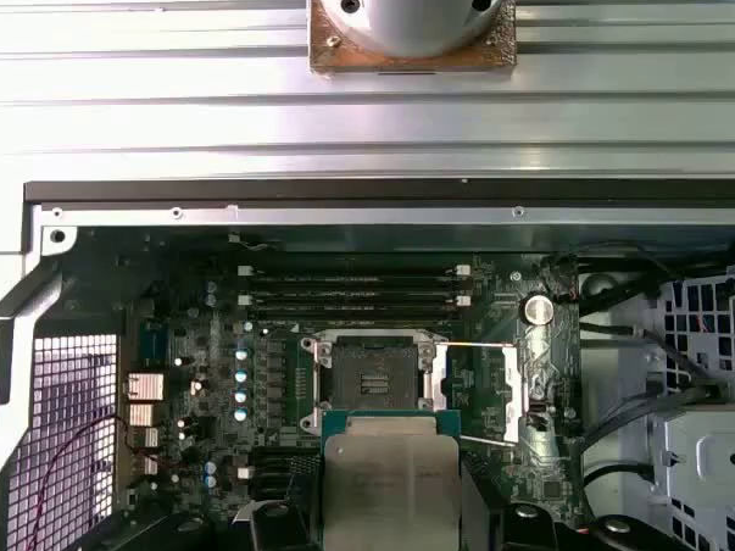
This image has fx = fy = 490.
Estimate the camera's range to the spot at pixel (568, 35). ~38 centimetres
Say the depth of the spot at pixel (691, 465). ~25 centimetres
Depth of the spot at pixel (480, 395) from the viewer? ~33 centimetres
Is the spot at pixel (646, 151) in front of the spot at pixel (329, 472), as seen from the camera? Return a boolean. false
